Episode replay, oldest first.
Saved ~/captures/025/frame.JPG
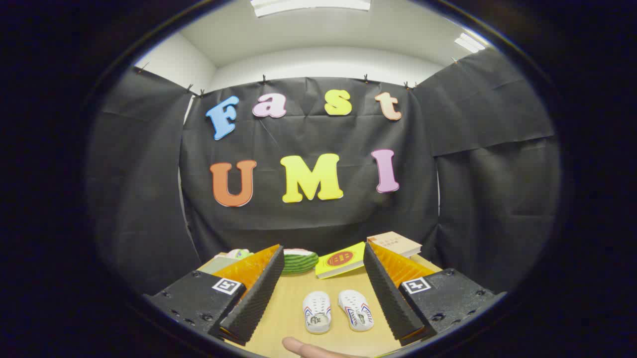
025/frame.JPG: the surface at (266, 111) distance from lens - 88.8 cm.
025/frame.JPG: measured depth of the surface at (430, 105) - 82.0 cm.
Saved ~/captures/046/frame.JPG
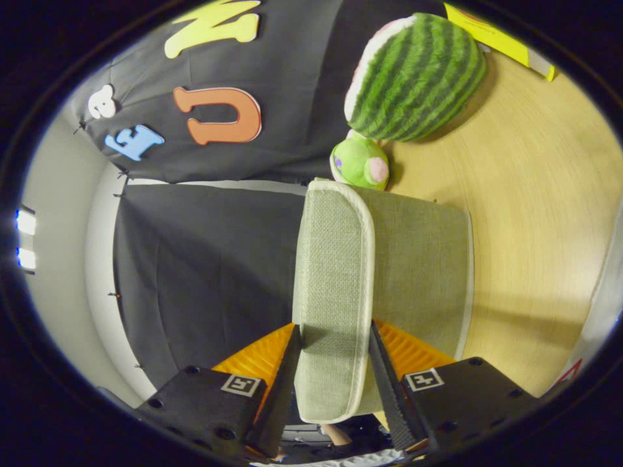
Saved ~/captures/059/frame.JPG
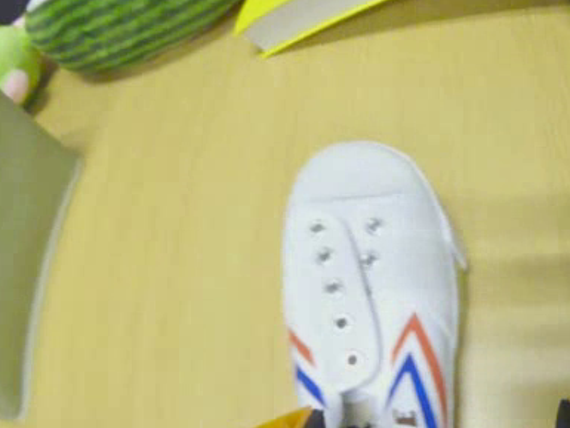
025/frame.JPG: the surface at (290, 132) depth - 89.8 cm.
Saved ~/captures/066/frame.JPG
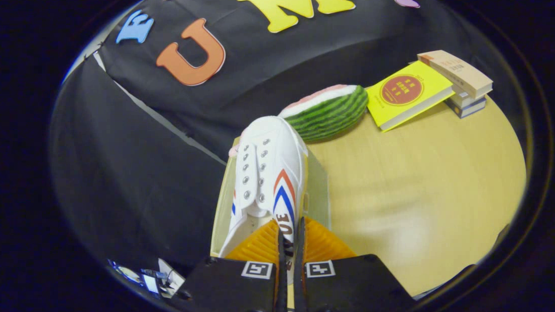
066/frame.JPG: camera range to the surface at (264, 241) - 10.0 cm.
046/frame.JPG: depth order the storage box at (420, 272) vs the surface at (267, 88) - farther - The surface at (267, 88).
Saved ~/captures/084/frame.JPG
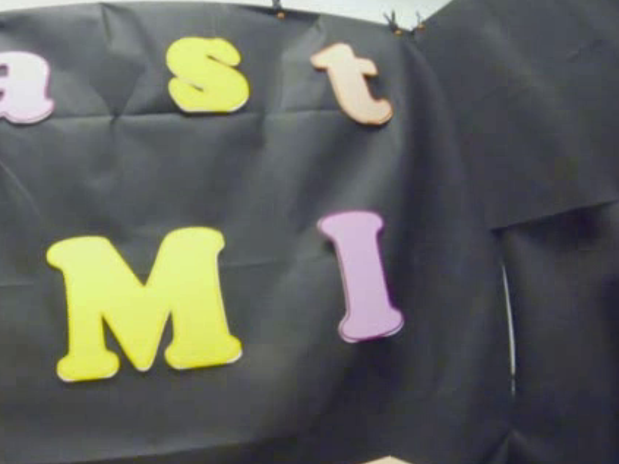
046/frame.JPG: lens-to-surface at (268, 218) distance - 91.8 cm.
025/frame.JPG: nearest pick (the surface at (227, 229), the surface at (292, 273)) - The surface at (292, 273).
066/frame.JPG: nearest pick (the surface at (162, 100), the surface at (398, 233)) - The surface at (398, 233).
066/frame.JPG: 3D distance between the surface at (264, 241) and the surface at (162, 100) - 95.1 cm.
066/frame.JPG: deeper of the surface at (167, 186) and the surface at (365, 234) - The surface at (167, 186).
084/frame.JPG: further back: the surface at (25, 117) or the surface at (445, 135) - The surface at (445, 135).
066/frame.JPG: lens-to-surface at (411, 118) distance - 33.4 cm.
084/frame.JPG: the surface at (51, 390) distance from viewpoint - 68.9 cm.
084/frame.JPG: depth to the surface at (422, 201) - 112.2 cm.
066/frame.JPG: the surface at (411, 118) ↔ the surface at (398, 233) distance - 35.8 cm.
